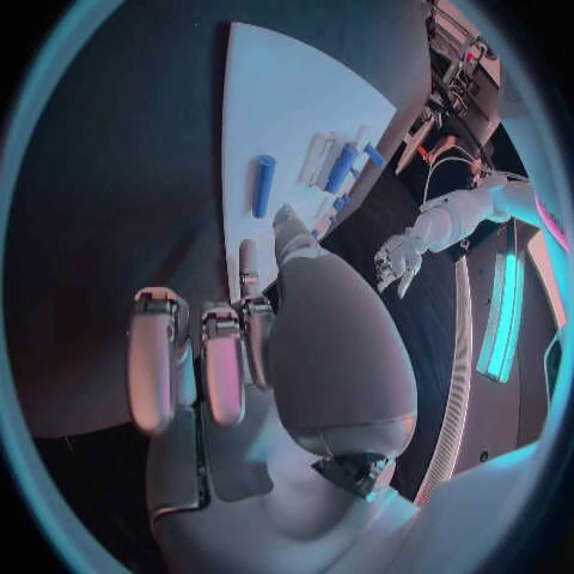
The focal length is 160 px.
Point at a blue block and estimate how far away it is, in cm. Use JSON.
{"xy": [266, 164], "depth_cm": 11.3}
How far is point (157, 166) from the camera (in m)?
0.067
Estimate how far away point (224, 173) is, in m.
0.104
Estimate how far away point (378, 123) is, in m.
0.214
